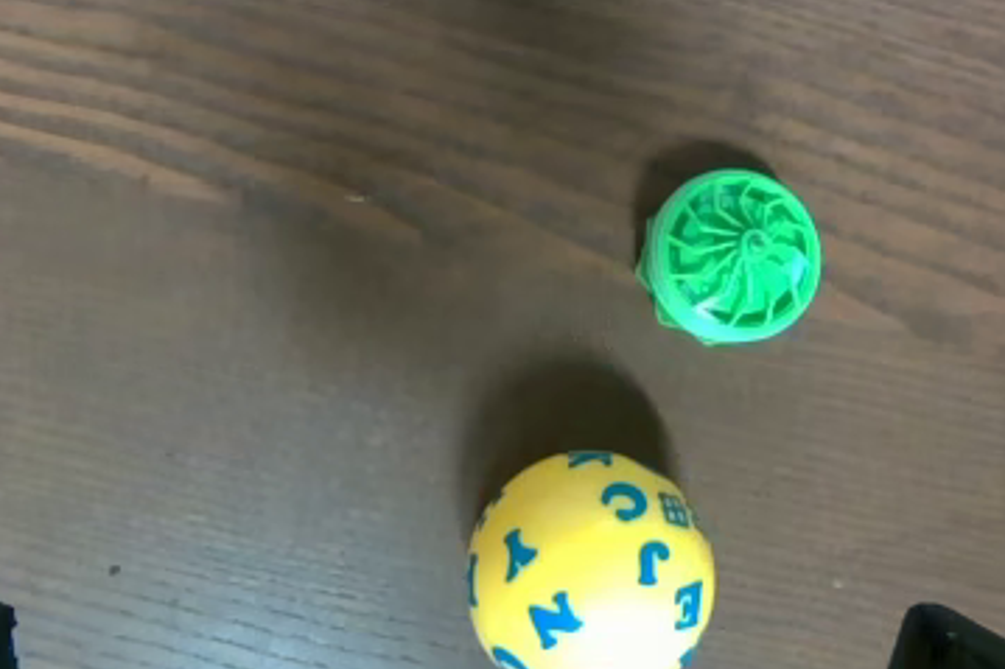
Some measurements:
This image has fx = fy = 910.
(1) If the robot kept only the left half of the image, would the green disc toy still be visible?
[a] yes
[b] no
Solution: b
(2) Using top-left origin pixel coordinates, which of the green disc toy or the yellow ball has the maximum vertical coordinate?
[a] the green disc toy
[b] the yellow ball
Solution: b
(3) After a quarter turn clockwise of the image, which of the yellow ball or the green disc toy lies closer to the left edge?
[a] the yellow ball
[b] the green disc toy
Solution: a
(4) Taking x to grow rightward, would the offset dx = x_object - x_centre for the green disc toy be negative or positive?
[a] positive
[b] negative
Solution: a
